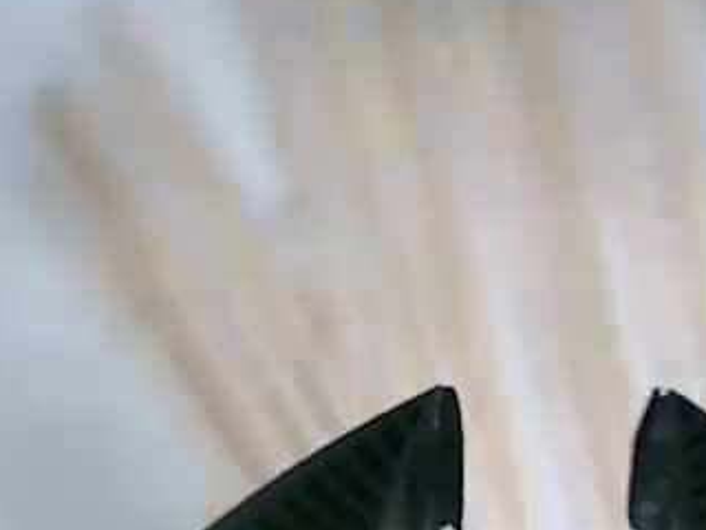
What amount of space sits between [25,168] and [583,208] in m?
0.13

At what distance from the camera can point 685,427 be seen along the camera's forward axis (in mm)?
117

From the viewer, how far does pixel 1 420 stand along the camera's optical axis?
24.8 cm

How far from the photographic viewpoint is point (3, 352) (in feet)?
0.81

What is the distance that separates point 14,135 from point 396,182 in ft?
0.28

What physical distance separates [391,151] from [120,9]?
6.9 cm

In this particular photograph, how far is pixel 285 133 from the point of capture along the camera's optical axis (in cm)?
24.2

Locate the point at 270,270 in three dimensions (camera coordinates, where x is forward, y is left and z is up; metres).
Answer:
(0.244, 0.019, -0.001)

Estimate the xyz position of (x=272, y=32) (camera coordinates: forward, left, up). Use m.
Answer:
(0.240, 0.019, 0.055)

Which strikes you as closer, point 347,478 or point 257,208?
point 347,478

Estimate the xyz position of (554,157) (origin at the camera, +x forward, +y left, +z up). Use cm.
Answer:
(23.8, -4.9, 2.6)

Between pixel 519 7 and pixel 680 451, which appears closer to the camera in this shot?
pixel 680 451

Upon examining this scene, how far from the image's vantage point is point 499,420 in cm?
24.7

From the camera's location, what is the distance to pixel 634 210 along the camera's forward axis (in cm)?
23.8

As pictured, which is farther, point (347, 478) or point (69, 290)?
point (69, 290)

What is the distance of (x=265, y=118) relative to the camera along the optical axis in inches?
9.53

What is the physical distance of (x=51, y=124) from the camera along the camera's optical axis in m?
0.24

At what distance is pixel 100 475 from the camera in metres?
0.25

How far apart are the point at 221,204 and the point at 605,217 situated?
0.304 ft

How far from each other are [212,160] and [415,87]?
0.167 feet

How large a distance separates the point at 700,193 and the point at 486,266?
56 mm
